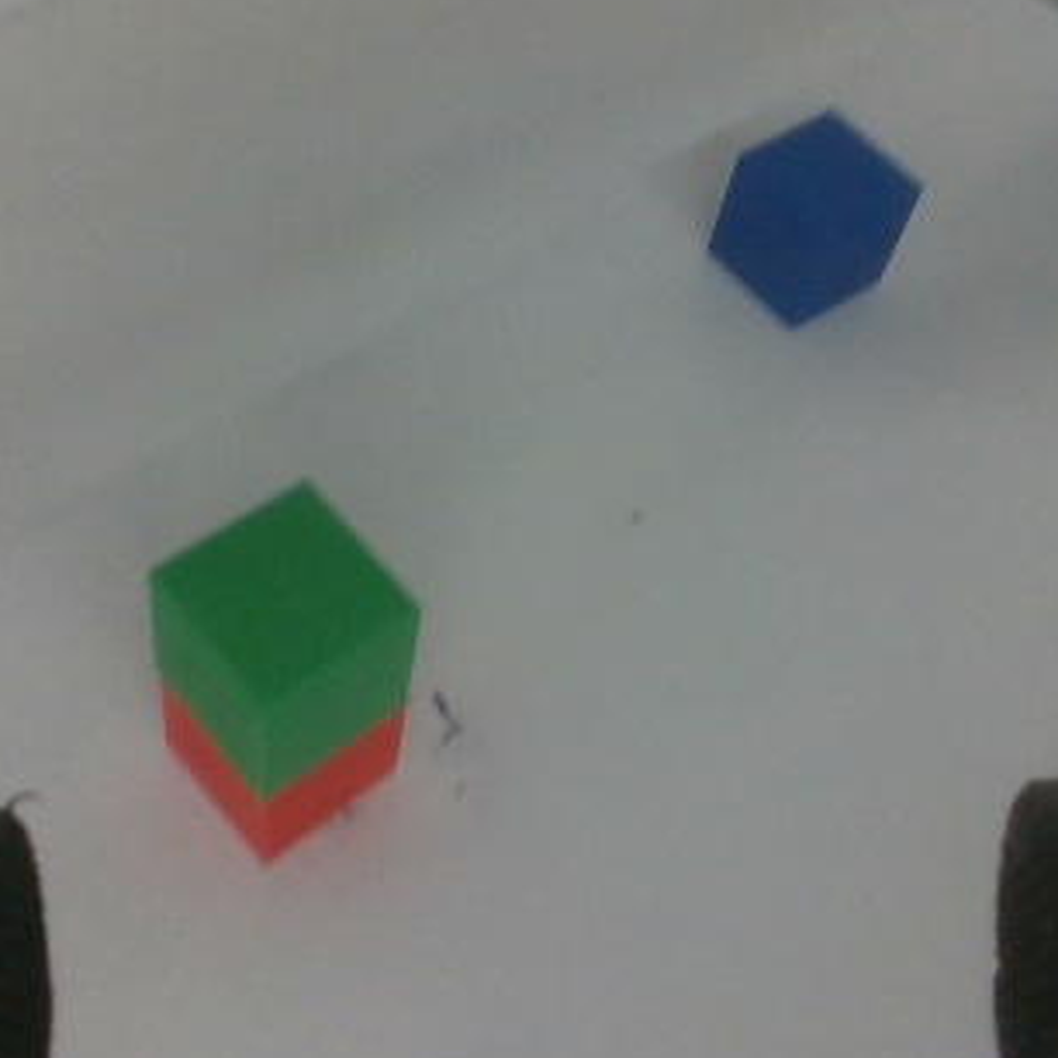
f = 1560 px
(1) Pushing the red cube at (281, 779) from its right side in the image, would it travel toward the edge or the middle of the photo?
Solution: the edge
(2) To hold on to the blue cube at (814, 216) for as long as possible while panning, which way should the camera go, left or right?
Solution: right
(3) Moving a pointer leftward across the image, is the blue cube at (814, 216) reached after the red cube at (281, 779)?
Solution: no
